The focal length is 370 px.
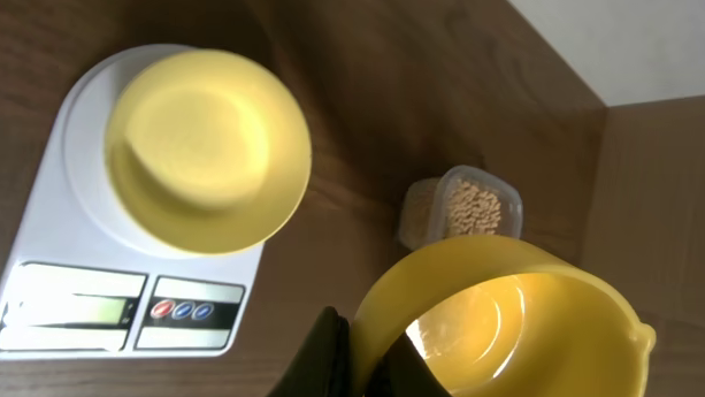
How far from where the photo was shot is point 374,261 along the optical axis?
0.417 metres

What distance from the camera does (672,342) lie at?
661 millimetres

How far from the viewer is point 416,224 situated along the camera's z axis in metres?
0.404

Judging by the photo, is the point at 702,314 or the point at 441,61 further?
the point at 702,314

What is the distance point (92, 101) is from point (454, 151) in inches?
15.50

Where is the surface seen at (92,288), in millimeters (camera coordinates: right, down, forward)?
(-167, 58, 239)

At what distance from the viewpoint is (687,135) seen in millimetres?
709

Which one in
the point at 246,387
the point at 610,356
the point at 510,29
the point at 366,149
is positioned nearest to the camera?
the point at 610,356

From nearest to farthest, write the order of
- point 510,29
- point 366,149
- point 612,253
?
point 366,149 < point 510,29 < point 612,253

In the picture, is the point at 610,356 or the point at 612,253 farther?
the point at 612,253

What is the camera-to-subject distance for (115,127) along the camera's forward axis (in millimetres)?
192

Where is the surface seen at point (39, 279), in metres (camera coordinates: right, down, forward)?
(-0.187, 0.048, 0.223)

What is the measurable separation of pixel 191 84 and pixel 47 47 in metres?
0.090

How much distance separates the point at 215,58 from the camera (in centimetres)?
21.3

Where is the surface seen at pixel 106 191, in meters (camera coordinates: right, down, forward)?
(-0.149, -0.004, 0.226)

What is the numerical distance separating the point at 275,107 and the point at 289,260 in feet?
0.515

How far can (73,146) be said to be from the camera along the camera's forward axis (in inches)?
8.50

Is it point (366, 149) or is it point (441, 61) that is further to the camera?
point (441, 61)

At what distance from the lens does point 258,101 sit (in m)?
0.249

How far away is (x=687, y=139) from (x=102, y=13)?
3.066ft

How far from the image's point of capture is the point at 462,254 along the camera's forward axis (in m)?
0.086

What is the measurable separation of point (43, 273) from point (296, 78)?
9.13 inches

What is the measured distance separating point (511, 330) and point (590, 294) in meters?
0.035
